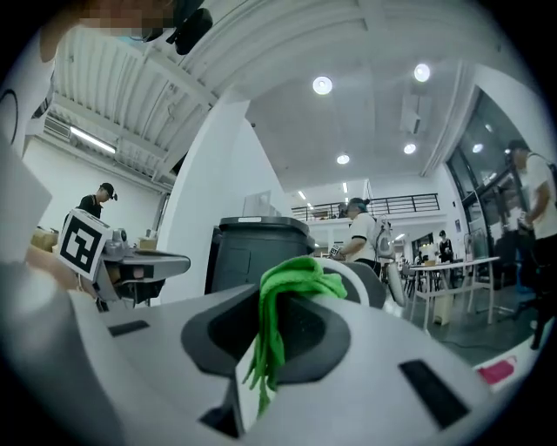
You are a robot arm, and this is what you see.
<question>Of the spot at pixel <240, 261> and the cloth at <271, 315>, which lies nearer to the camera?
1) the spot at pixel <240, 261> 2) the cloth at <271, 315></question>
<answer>2</answer>
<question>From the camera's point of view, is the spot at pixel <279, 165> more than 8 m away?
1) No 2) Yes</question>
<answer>1</answer>
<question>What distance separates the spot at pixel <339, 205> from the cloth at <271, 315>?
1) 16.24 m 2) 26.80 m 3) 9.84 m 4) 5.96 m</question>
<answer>4</answer>
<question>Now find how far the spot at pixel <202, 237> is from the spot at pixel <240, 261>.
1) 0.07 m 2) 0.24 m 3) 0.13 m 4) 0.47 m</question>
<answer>2</answer>
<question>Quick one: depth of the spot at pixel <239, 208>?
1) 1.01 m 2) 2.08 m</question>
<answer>2</answer>
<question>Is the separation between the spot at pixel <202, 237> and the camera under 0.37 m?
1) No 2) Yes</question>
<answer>1</answer>
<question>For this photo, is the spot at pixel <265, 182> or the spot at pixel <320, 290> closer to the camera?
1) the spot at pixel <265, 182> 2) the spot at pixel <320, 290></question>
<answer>2</answer>
